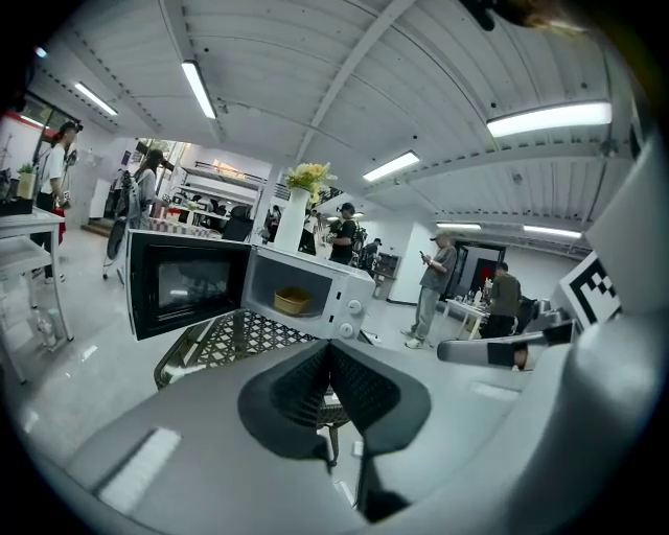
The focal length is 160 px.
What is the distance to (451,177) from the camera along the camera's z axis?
2.242 metres

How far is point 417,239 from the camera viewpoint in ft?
13.318

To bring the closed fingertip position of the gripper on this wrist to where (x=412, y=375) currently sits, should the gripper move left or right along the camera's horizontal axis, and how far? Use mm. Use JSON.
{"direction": "right", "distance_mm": 27}

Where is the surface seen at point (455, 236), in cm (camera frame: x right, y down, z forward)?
(398.8, -95.7, 429.9)

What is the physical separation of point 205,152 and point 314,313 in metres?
5.033

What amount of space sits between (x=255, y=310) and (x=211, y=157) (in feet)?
15.636

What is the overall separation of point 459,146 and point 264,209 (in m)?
3.797

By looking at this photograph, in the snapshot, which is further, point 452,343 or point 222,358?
point 222,358

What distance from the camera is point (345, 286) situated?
44.0 centimetres

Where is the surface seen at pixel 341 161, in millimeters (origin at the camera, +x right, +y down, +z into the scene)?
(203, -2257, 3023)

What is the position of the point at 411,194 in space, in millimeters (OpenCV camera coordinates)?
(1963, -1767, 3465)

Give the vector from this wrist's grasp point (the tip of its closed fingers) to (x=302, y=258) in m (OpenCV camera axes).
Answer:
(-0.098, -0.077, 0.371)

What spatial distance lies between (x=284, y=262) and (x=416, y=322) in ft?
7.756

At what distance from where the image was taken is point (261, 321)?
0.521 metres

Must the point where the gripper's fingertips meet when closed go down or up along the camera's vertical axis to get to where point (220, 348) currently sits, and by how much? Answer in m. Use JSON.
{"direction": "down", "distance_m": 0.158}

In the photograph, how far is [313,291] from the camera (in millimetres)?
651

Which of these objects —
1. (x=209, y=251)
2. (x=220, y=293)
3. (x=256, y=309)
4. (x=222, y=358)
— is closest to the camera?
(x=222, y=358)

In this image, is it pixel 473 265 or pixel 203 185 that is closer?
pixel 203 185

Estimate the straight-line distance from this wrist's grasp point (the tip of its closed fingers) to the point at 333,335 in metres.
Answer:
0.375

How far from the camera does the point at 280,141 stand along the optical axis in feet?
8.809

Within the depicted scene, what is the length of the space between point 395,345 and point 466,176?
3029 millimetres

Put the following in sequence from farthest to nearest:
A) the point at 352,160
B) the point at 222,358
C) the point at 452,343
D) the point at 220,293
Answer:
1. the point at 352,160
2. the point at 220,293
3. the point at 222,358
4. the point at 452,343

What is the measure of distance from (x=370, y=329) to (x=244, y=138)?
4.566 metres

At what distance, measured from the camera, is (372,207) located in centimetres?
487.9

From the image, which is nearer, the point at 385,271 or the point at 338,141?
the point at 338,141

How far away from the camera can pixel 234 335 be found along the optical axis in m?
0.394

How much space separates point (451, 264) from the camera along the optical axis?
1.789 m
